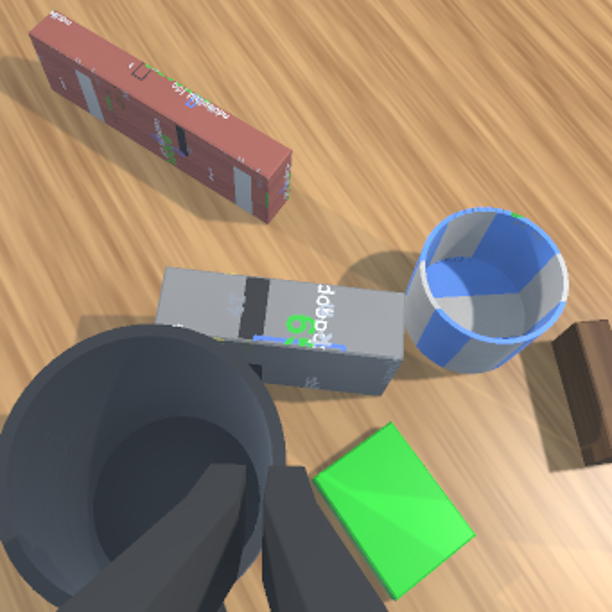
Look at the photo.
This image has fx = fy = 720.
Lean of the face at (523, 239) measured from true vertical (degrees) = 1
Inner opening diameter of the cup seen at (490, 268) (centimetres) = 5.3
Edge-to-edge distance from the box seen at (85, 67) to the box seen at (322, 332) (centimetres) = 4.8
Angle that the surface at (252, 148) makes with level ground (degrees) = 0
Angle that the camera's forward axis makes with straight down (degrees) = 21
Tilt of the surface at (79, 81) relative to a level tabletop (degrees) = 90
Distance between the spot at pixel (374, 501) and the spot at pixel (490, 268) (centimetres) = 11.4
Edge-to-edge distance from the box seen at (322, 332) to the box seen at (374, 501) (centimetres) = 1.2
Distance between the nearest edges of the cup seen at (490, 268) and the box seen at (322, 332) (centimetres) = 1.0
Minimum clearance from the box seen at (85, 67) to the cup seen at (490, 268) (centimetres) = 6.6
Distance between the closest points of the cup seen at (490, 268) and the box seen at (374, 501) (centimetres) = 3.4
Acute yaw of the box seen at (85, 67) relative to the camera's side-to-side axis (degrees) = 34
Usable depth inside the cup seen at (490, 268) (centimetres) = 4.0
